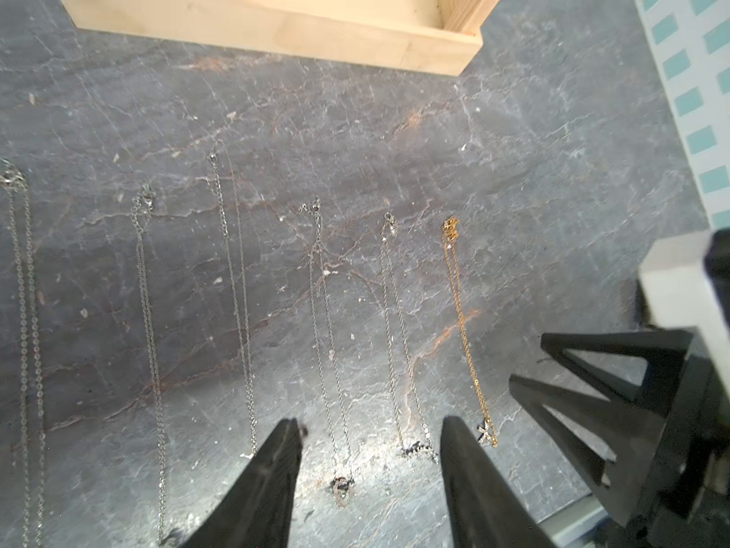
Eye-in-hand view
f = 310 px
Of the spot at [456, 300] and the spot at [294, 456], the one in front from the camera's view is the spot at [294, 456].
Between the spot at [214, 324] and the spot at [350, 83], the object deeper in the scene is the spot at [350, 83].
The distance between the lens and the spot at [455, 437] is 0.084 metres.
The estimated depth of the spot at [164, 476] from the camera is 0.174 metres.
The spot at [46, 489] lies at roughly 0.157 metres from the camera.
